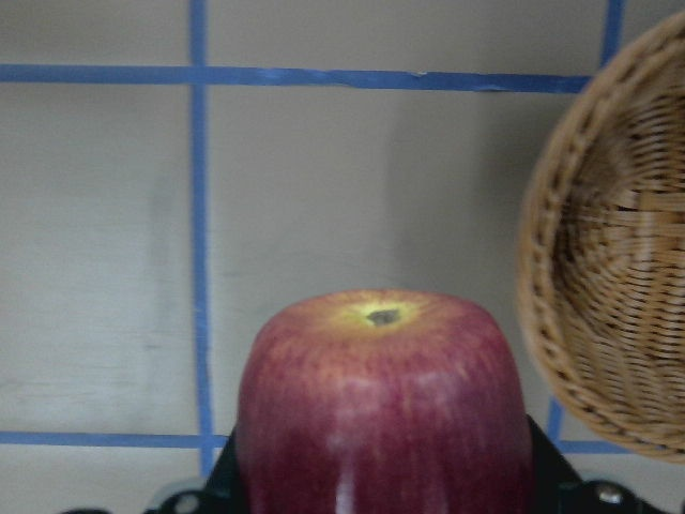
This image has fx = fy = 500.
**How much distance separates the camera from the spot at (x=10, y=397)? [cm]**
About 32.9 centimeters.

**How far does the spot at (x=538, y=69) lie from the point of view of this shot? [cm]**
About 27.8 centimeters.

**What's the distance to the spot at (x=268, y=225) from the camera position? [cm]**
About 30.0 centimeters.

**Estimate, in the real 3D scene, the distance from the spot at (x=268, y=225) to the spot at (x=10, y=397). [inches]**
About 8.3 inches.

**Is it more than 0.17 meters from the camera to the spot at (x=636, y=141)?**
Yes.

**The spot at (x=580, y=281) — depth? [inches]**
About 11.7 inches.

